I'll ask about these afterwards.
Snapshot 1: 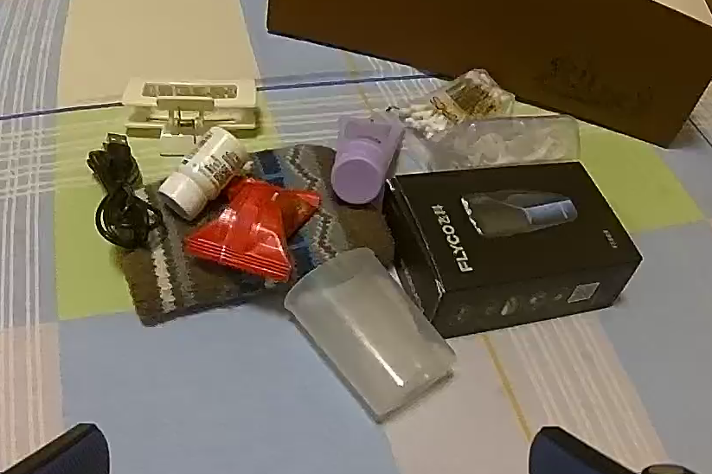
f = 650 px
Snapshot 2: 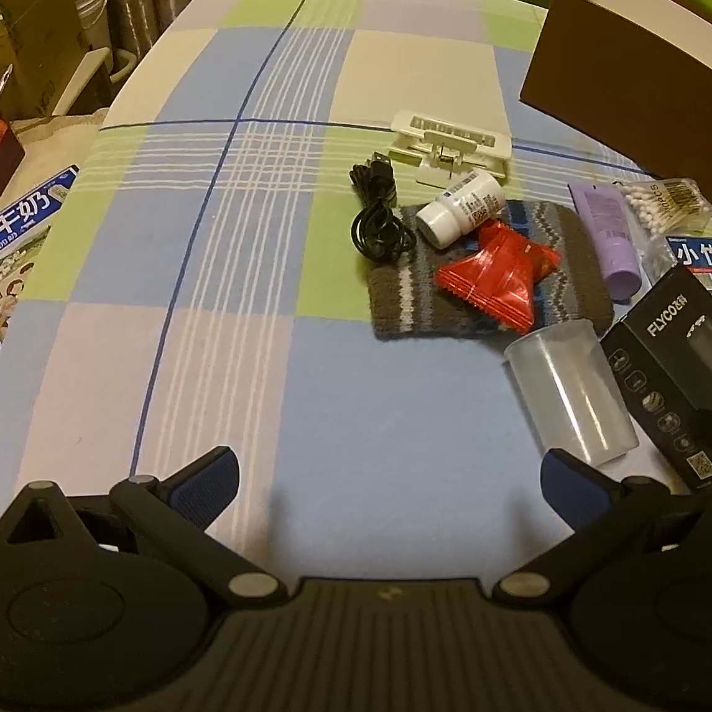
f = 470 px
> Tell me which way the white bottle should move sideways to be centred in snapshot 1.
right
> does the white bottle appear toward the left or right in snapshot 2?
right
